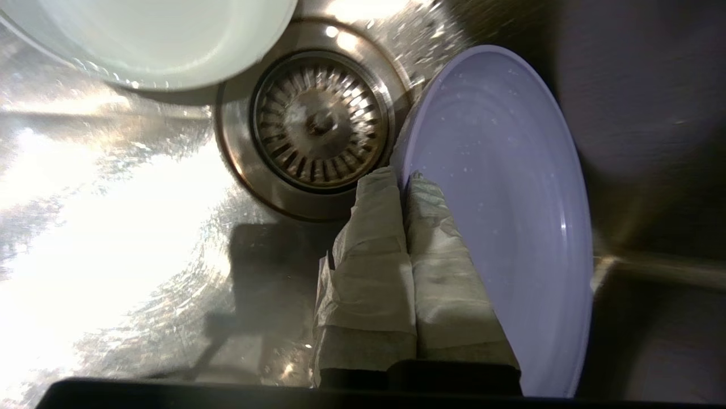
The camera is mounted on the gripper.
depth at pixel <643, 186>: 24 centimetres
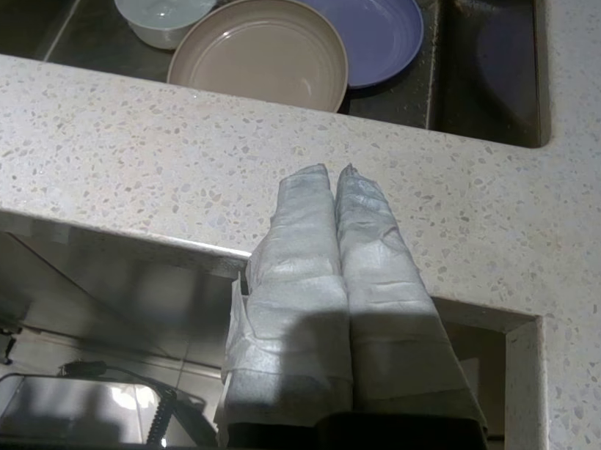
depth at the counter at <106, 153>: 25 centimetres
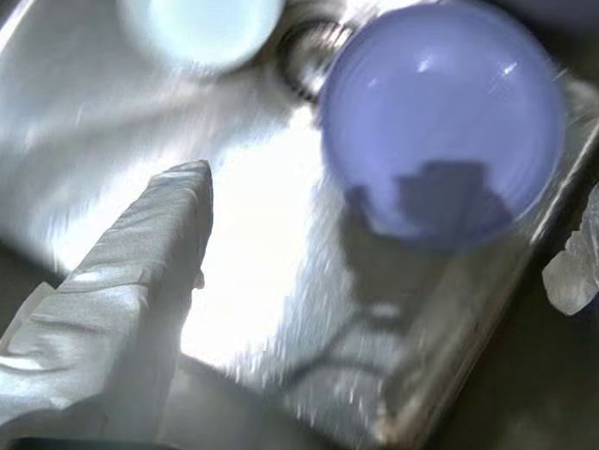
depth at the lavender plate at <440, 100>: 46 centimetres
